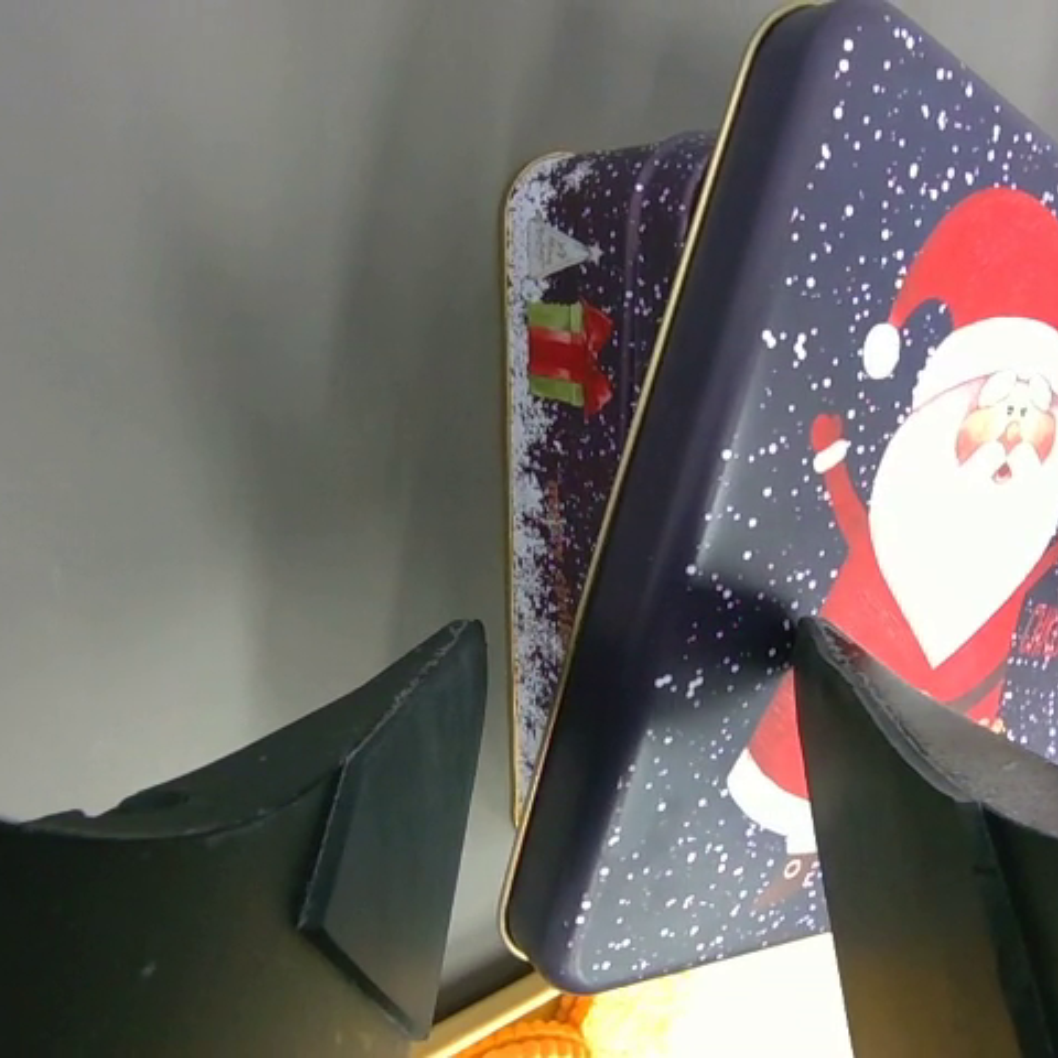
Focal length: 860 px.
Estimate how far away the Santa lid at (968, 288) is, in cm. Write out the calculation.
Real span ~ 3.3 cm
Edge pixels: (966, 200), (971, 380)
Span in pixels = sqrt((971 - 966)**2 + (380 - 200)**2) = 180 px
Distance from the camera = focal length * real span / span in pixels = 860 * 3.3 / 180 = 15.8 cm
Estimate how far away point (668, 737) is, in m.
0.142
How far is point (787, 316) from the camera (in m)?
0.128
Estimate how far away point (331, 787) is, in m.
0.080
